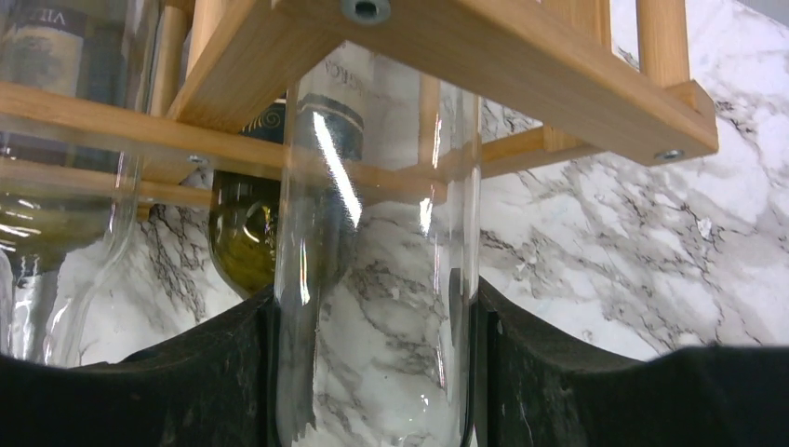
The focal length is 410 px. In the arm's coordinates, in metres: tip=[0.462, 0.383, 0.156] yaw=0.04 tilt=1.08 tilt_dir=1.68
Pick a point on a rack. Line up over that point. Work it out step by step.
Rack: pixel (521, 50)
Going straight down, the gripper lands at: (382, 277)
Error right in the picture ≈ 0.039 m
Error up in the picture ≈ 0.032 m
Picture right, in the arm's axes = (cos(yaw), sin(yaw)) = (cos(0.04), sin(0.04)) = (0.999, 0.040)
Picture up, in the arm's axes = (-sin(yaw), cos(yaw)) = (-0.040, 0.999)
Move = error right * picture right + error up * picture up = 0.039 * (0.999, 0.040) + 0.032 * (-0.040, 0.999) = (0.038, 0.034) m
Goal = tip + move = (0.462, 0.383) + (0.038, 0.034) = (0.500, 0.417) m
Distance to move = sqrt(0.038^2 + 0.034^2) = 0.051 m
Already lined up (within 0.02 m)? 0.051 >= 0.02, so no
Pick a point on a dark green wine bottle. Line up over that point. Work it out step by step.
Dark green wine bottle: pixel (245, 205)
Going straight down, the gripper lands at: (382, 277)
Error right in the picture ≈ -0.072 m
Error up in the picture ≈ 0.038 m
Picture right, in the arm's axes = (cos(yaw), sin(yaw)) = (cos(0.04), sin(0.04)) = (0.999, 0.040)
Picture up, in the arm's axes = (-sin(yaw), cos(yaw)) = (-0.040, 0.999)
Move = error right * picture right + error up * picture up = -0.072 * (0.999, 0.040) + 0.038 * (-0.040, 0.999) = (-0.073, 0.035) m
Goal = tip + move = (0.462, 0.383) + (-0.073, 0.035) = (0.389, 0.418) m
Distance to move = sqrt((-0.073)^2 + 0.035^2) = 0.081 m
Already lined up (within 0.02 m)? 0.081 >= 0.02, so no
